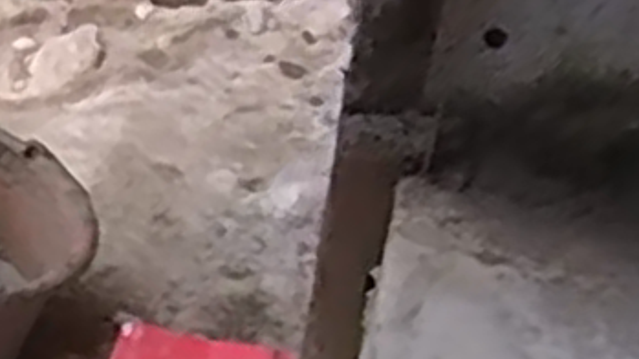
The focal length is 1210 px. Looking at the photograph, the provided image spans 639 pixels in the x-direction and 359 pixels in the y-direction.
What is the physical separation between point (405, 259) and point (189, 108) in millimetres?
1493

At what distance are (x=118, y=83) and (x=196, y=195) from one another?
0.951 ft

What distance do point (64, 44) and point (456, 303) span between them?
5.507 feet

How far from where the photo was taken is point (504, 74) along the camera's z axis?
0.731 ft

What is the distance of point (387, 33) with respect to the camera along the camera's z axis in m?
0.22

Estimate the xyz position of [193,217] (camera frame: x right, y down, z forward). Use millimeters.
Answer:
(-156, 46, 1496)

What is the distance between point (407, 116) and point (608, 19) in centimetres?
4.1

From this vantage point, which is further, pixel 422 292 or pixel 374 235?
pixel 374 235

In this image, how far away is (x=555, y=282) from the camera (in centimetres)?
20.9

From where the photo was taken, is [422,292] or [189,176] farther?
[189,176]

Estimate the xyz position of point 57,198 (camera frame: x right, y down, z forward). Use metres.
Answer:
(-0.274, 0.020, 1.268)

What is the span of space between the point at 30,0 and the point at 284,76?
448 millimetres

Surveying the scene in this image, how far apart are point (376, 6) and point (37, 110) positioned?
1.55 metres

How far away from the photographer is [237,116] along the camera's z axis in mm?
1663

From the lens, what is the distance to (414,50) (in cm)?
22.5

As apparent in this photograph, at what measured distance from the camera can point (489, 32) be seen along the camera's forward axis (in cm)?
21.8

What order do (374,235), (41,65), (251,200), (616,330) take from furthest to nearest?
(41,65)
(251,200)
(374,235)
(616,330)

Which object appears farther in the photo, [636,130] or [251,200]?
[251,200]

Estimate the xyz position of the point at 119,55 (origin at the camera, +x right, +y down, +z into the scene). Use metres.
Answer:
(-0.296, -0.183, 1.800)

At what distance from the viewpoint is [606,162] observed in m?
0.23

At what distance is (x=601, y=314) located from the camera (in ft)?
0.67

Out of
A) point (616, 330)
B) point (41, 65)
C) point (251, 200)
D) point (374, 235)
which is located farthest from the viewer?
point (41, 65)

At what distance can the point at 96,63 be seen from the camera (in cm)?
179.2
